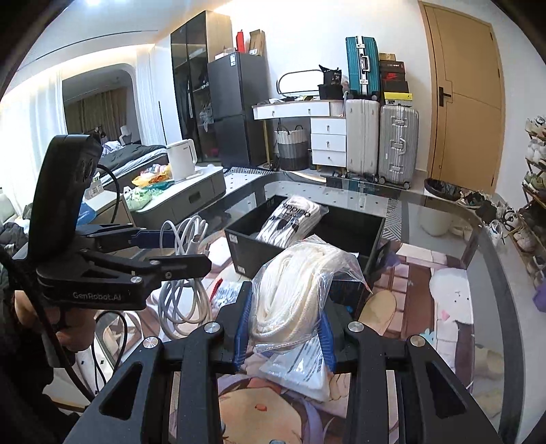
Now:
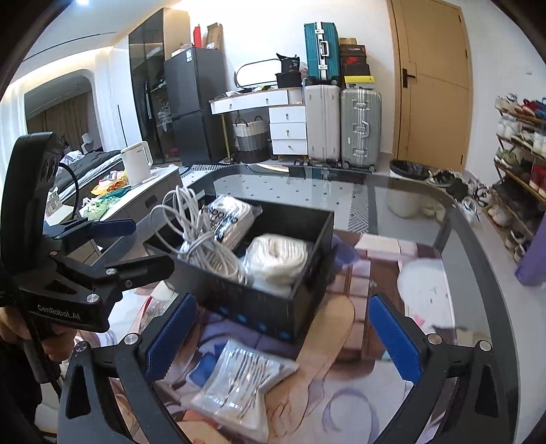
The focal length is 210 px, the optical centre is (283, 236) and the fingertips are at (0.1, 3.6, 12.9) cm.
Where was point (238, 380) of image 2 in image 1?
[303, 351]
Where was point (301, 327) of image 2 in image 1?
[359, 308]
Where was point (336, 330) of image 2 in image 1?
[382, 315]
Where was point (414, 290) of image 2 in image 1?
[443, 291]
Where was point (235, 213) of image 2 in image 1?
[307, 210]
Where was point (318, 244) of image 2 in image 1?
[375, 244]
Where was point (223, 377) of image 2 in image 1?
[290, 348]
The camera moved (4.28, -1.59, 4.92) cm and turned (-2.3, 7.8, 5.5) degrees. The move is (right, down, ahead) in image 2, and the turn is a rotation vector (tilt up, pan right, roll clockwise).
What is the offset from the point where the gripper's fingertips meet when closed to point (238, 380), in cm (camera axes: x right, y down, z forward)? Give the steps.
Match in image 1: (303, 351)
Lens distortion: too large to triangulate
Estimated depth ≈ 14.0 cm
Right of the camera ≈ -3.7 cm
Down from the camera ≈ 11.8 cm
From the fingertips = (right, down, depth) − fingertips = (-3.7, 11.8, 14.0) − (0.1, 3.6, 12.9) = (-3.8, 8.2, 1.1) cm
Between the fingers? no
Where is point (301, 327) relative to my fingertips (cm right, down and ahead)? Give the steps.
Match in image 1: (359, 308)
Lens distortion: small
With the camera's turn undone = (359, 308) rotated by (2.3, -7.8, -5.5) degrees = (333, 290)
Parallax in y = 290 − 327 = -37 px
Pixels from centre = 290 − 236 = 54 px
Depth = (focal length × move down − pixels from centre × move ahead) / parallax = (210 × (-1.59) − 54 × 4.92) / (-37) = (-333.9 − 265.68) / (-37) = -599.58 / (-37) = 16.2 cm
Right of the camera ≈ 1.5 cm
Down from the camera ≈ 7.5 cm
From the fingertips = (right, down, depth) − fingertips = (1.5, 7.5, 16.2) − (0.1, 3.6, 12.9) = (1.4, 3.9, 3.3) cm
Between the fingers? no
